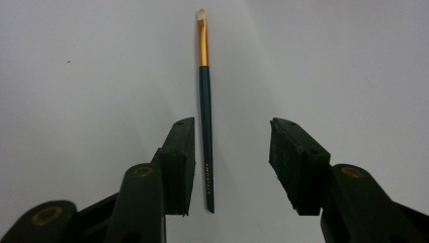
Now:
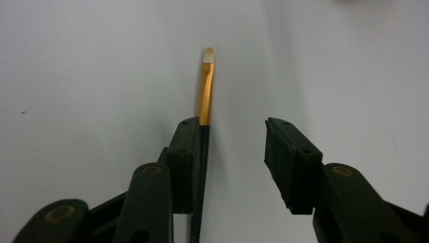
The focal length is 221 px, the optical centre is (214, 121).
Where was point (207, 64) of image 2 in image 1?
[201, 20]
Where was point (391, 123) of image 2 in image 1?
[361, 66]
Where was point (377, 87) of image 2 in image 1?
[342, 37]
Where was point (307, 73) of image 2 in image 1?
[280, 27]
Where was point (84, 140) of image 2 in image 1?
[113, 81]
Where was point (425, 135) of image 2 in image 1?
[395, 76]
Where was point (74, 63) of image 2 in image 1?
[103, 24]
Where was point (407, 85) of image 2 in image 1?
[367, 34]
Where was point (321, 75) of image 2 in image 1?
[292, 28]
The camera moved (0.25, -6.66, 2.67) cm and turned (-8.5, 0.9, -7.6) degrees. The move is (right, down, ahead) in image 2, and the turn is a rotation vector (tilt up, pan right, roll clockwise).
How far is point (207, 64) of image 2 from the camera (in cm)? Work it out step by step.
Same point in image 1: (201, 20)
Lens distortion: small
Without the rotation = (201, 20) rotated by (8.5, -0.9, 7.6) degrees = (213, -24)
Shift in y = -24 - 64 = -88 px
Pixels from centre = -24 - 121 = -145 px
Depth = (focal length · move down - pixels from centre · move ahead) / shift = (221 · (-6.66) - (-145) · 2.67) / (-88) = (-1471.86 - (-387.15)) / (-88) = -1084.71 / (-88) = 12.3 cm
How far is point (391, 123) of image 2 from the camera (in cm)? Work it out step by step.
Same point in image 1: (361, 66)
Lens distortion: small
Without the rotation = (361, 66) rotated by (8.5, -0.9, 7.6) degrees = (371, 51)
Shift in y = 51 - 123 = -72 px
Pixels from centre = 51 - 121 = -70 px
Depth = (focal length · move down - pixels from centre · move ahead) / shift = (221 · (-6.66) - (-70) · 2.67) / (-72) = (-1471.86 - (-186.9)) / (-72) = -1284.96 / (-72) = 17.8 cm
